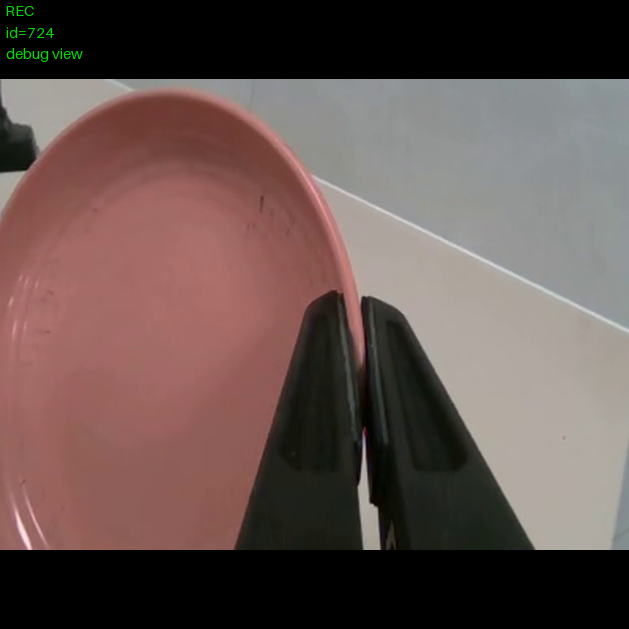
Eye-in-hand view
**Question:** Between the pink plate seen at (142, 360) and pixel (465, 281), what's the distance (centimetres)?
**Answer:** around 59.5 cm

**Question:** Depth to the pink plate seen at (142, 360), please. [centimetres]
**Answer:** around 16.6 cm

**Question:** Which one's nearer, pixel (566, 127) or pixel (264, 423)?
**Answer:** pixel (264, 423)

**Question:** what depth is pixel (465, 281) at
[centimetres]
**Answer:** around 69.8 cm

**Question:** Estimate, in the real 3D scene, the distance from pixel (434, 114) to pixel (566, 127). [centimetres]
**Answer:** around 15.4 cm

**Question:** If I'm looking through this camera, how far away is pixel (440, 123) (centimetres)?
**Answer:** around 64.3 cm

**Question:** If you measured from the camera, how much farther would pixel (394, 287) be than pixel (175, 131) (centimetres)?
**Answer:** around 52.5 cm

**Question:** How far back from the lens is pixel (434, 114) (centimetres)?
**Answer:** around 64.1 cm

